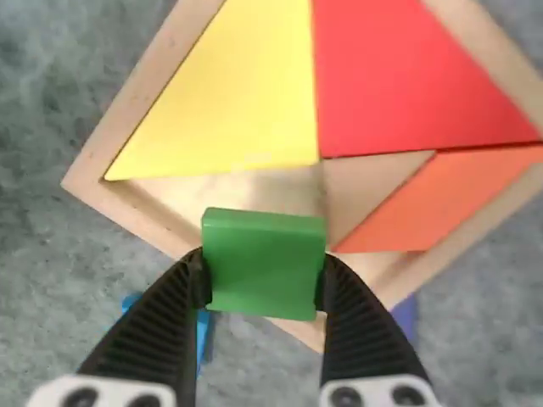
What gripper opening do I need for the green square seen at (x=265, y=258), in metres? The breadth of the green square seen at (x=265, y=258) is about 0.03m.
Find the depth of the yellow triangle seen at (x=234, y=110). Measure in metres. The yellow triangle seen at (x=234, y=110) sits 0.12m from the camera.
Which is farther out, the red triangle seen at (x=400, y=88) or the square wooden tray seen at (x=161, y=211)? Between the red triangle seen at (x=400, y=88) and the square wooden tray seen at (x=161, y=211), the one lying at greater depth is the square wooden tray.
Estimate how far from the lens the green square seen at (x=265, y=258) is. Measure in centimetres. From the viewpoint of this photo, the green square seen at (x=265, y=258) is 11cm away.
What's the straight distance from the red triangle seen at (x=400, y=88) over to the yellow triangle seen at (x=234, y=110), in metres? distance from the red triangle seen at (x=400, y=88) to the yellow triangle seen at (x=234, y=110) is roughly 0.05m
